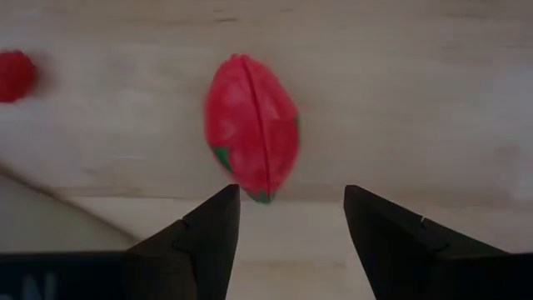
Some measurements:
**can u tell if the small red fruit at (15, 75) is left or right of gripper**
Left.

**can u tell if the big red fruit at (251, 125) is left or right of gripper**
Left.

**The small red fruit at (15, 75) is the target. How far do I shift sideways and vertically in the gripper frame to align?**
Left 14.1 centimetres, up 4.6 centimetres.

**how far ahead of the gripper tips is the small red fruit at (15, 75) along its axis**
4.7 centimetres.

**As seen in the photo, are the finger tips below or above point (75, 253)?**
Above.

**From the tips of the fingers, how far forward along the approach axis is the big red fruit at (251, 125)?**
2.0 centimetres.

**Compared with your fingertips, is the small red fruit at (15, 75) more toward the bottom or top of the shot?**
Top.

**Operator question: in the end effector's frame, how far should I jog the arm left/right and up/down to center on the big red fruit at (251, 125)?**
Left 1.7 centimetres, up 2.6 centimetres.

